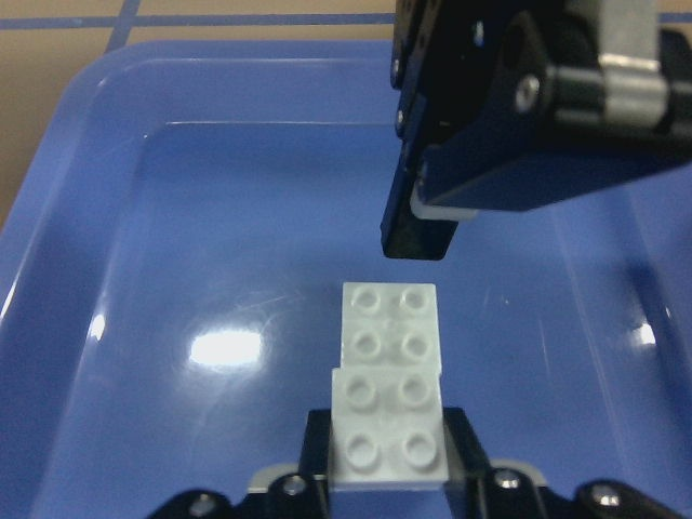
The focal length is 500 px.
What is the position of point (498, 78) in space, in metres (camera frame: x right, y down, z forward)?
(0.023, -0.028, 0.078)

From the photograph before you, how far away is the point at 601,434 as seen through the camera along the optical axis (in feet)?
0.546

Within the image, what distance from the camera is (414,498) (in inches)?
6.19

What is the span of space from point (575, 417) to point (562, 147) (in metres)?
0.130

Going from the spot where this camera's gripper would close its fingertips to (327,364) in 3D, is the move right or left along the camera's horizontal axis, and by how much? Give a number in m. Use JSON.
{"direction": "left", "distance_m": 0.019}

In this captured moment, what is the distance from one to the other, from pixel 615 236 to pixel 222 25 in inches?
9.09

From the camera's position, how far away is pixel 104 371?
18.0cm

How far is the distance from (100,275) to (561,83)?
184 millimetres

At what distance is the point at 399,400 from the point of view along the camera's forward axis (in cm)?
14.6

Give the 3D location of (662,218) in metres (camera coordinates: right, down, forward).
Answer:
(0.125, -0.016, 0.200)

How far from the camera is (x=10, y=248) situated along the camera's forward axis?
16.9 centimetres

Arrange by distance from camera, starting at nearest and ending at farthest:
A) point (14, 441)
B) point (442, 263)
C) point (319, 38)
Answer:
point (14, 441) < point (442, 263) < point (319, 38)

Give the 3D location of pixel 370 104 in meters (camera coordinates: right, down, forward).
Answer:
(0.010, -0.072, 0.233)

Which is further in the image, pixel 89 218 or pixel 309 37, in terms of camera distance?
pixel 309 37

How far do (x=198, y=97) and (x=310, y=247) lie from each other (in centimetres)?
9.1

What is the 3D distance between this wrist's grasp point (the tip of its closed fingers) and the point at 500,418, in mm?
41

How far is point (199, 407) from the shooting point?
0.173 m

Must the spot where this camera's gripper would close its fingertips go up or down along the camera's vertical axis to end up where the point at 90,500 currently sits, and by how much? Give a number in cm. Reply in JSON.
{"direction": "down", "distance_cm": 1.8}

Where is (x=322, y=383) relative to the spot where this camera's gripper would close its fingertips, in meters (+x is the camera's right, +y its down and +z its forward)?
(-0.021, -0.014, 0.016)

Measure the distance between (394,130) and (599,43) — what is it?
0.569ft

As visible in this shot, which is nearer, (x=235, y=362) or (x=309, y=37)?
(x=235, y=362)

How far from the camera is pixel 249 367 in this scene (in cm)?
18.0

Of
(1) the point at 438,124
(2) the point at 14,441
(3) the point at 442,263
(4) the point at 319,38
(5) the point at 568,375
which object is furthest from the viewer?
(4) the point at 319,38

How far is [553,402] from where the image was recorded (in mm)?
172

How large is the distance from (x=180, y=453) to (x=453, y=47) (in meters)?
0.146

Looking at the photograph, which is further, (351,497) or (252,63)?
(252,63)

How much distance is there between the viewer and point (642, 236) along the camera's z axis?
0.674ft
